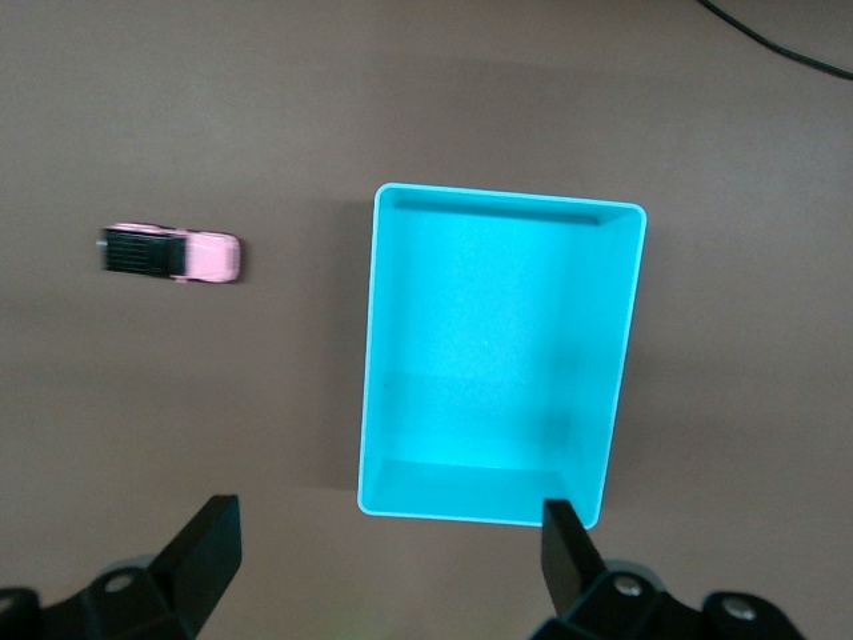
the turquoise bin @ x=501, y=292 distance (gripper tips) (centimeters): 42.5
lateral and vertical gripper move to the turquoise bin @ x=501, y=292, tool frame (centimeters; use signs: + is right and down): (9.4, -4.5)
